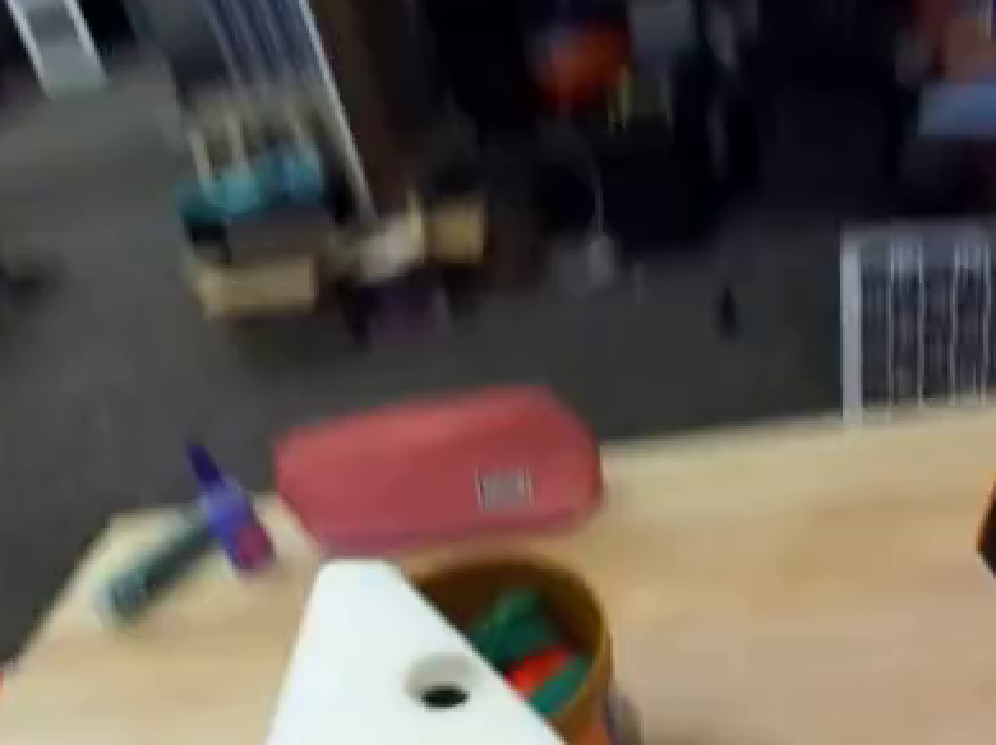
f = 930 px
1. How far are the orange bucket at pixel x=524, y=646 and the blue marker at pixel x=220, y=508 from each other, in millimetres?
~312 mm
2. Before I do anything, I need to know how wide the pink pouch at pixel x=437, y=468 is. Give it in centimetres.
~10.5 cm
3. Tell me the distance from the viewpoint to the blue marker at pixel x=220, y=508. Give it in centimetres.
~68.0 cm
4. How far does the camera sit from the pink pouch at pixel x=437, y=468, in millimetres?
~646 mm
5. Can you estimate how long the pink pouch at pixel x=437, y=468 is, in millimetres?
~233 mm
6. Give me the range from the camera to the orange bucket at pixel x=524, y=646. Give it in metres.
~0.476 m
